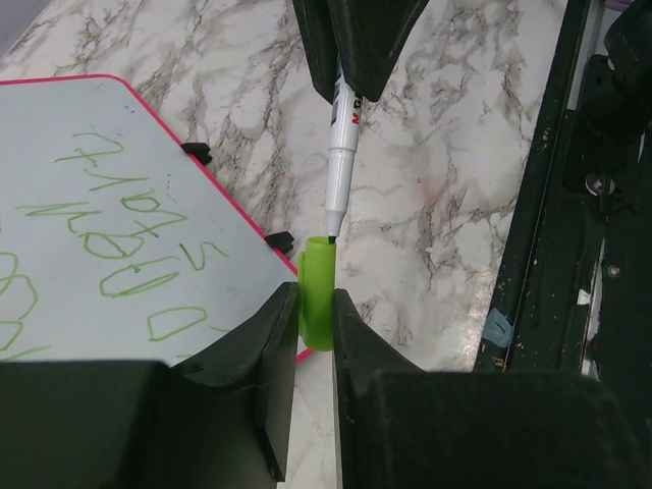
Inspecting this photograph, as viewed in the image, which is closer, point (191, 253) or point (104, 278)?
point (104, 278)

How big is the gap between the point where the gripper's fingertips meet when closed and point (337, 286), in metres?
0.261

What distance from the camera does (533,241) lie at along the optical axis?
16.47 inches

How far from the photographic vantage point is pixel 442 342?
0.383 metres

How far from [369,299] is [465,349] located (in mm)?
103

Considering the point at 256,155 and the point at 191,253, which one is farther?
the point at 256,155

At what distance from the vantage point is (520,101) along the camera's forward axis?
0.483m

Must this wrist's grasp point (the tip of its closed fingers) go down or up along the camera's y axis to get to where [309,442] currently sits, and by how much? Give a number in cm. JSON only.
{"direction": "down", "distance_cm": 15.5}

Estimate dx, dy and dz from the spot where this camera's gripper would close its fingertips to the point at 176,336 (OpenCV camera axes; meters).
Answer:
(-0.110, 0.048, 0.156)

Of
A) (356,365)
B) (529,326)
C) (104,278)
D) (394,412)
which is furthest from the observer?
(529,326)

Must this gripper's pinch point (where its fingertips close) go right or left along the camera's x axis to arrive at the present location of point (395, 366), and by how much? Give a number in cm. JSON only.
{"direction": "right", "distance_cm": 1.9}

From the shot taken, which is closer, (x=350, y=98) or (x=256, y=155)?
(x=350, y=98)

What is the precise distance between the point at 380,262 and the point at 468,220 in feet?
0.349

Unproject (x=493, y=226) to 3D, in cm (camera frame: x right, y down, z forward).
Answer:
(17.6, -2.4, 42.4)

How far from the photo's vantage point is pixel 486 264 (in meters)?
0.409

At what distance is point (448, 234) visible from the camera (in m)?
0.423

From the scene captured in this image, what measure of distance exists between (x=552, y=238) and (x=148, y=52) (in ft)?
1.849

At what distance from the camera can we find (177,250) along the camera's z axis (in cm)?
35.6

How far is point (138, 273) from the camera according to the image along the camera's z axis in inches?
12.91

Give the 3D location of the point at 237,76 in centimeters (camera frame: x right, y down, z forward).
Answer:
(-11.9, -22.5, 51.9)

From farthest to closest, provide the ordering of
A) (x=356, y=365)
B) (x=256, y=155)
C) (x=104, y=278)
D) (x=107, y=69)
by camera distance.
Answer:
(x=107, y=69), (x=256, y=155), (x=104, y=278), (x=356, y=365)

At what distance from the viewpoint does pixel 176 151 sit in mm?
437

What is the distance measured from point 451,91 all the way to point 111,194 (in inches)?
15.89

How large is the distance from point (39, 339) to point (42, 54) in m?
0.483

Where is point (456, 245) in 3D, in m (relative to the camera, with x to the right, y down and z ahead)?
(0.134, -0.004, 0.418)

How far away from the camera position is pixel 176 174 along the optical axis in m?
0.415

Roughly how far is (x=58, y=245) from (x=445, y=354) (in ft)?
1.149
